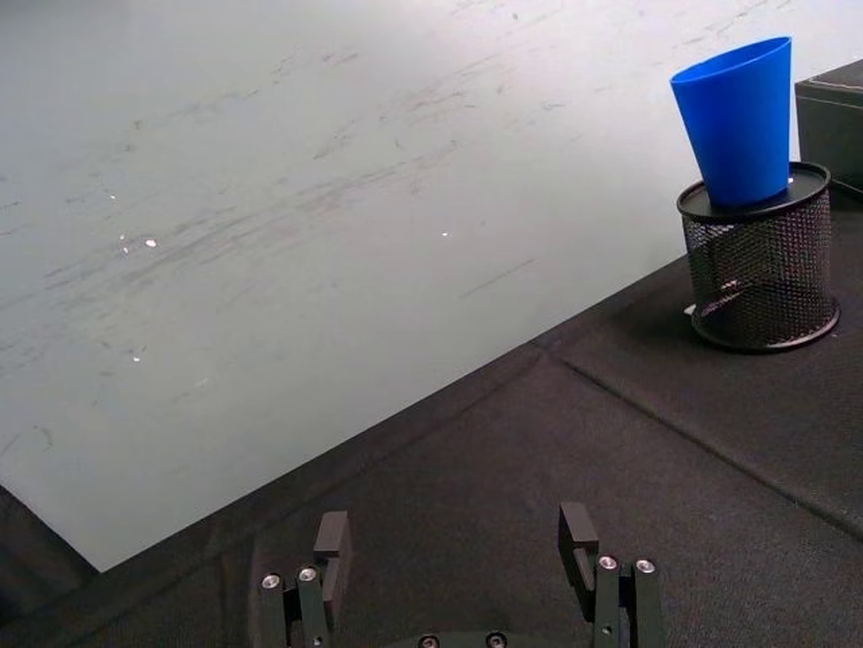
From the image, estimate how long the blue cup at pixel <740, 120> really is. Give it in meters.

0.098 m

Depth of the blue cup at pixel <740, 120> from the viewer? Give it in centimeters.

29.9 cm

